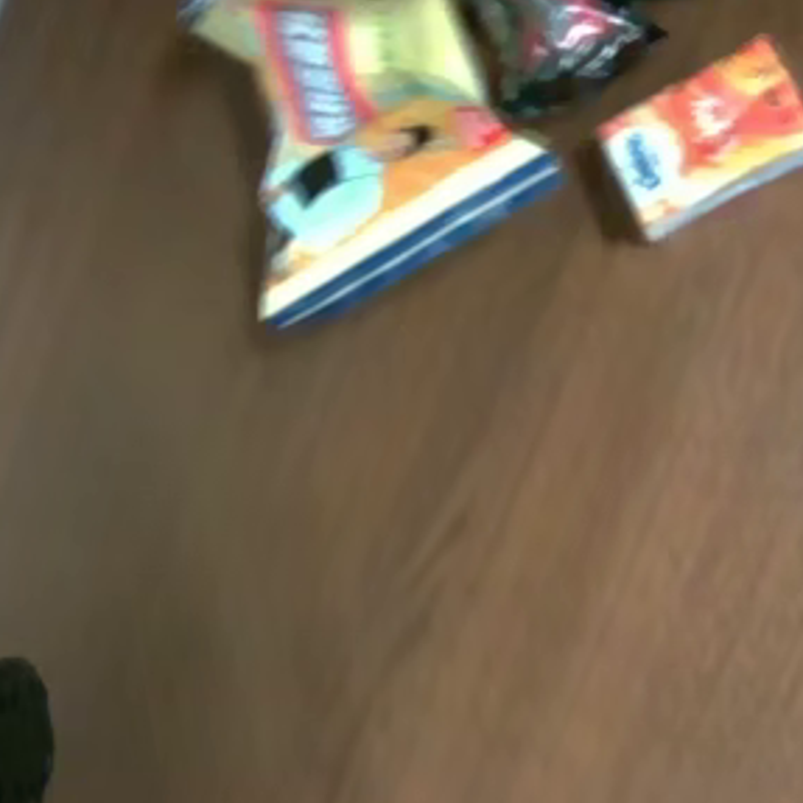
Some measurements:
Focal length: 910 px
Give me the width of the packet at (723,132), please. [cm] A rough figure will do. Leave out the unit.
5

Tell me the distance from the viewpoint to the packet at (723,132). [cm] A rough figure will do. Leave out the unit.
36

